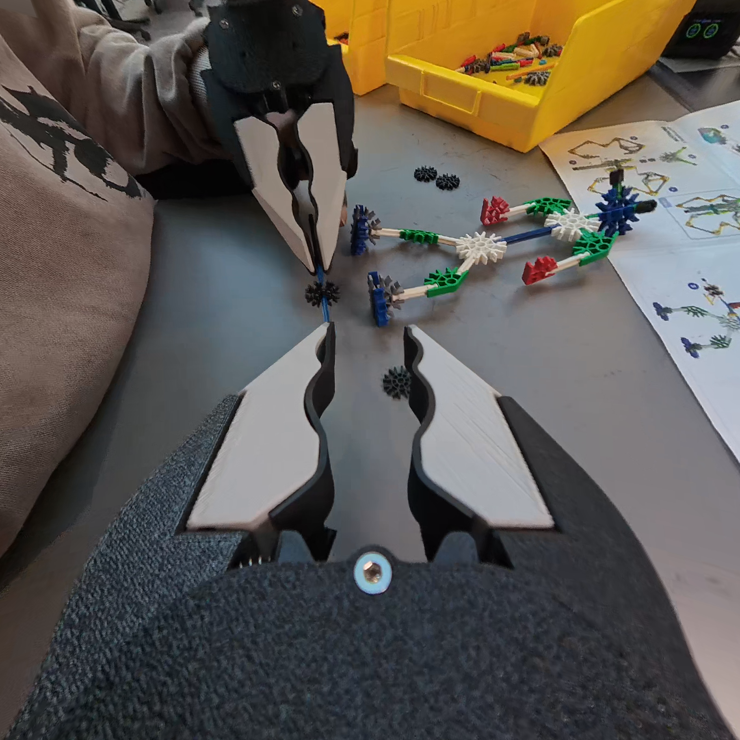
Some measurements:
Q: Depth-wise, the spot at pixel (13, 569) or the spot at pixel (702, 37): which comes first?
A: the spot at pixel (13, 569)
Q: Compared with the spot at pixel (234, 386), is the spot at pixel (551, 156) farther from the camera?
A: yes
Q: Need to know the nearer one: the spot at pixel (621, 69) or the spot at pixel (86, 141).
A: the spot at pixel (86, 141)
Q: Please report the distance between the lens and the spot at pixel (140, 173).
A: 32.9 centimetres
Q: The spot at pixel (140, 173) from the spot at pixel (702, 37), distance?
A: 68.1 centimetres
